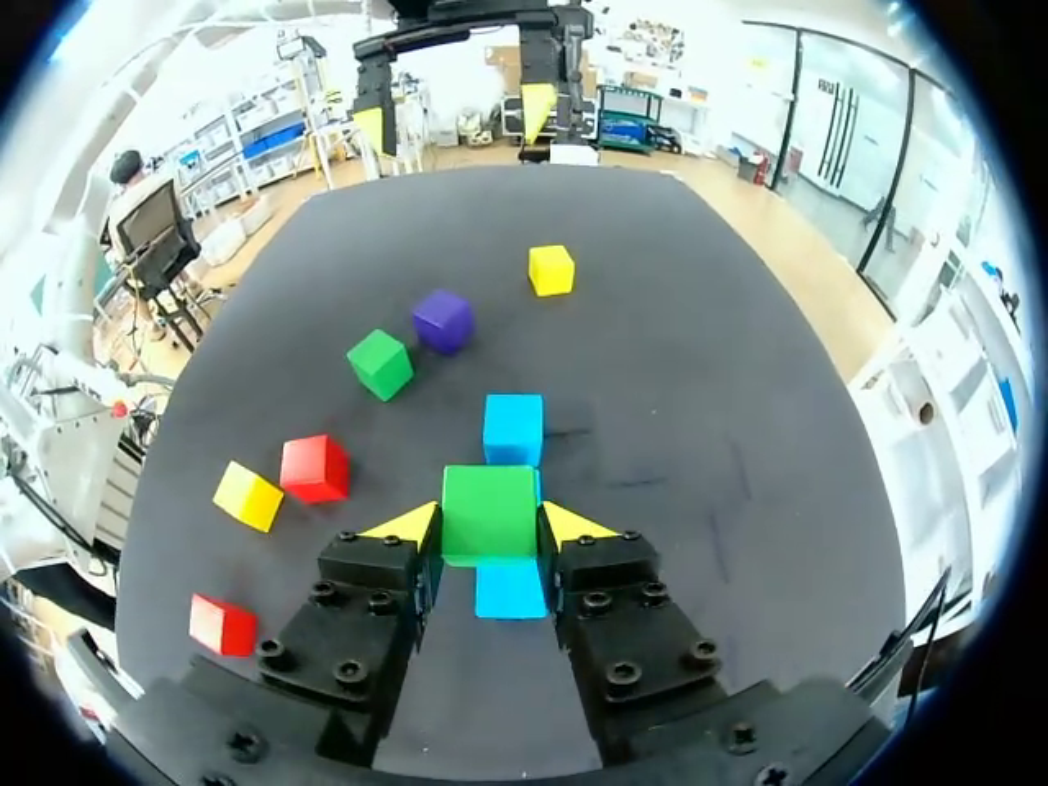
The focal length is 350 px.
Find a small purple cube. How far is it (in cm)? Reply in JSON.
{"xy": [442, 315], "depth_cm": 23.1}
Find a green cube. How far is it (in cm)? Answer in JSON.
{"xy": [380, 361], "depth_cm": 20.8}
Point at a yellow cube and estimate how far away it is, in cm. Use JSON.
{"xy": [246, 495], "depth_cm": 15.1}
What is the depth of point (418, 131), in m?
2.56
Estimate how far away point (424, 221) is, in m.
0.38
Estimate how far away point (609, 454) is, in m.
0.20
